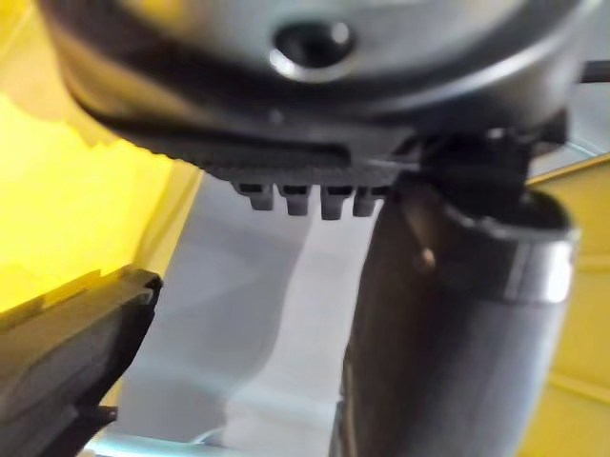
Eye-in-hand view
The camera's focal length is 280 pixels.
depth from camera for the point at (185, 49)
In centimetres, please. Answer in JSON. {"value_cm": 4.3}
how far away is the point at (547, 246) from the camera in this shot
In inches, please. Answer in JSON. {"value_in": 1.6}
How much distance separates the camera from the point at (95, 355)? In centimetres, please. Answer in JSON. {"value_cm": 7.0}
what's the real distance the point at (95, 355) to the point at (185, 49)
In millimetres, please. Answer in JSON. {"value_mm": 71}
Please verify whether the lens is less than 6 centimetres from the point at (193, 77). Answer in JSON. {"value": true}
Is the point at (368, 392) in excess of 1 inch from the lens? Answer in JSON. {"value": true}
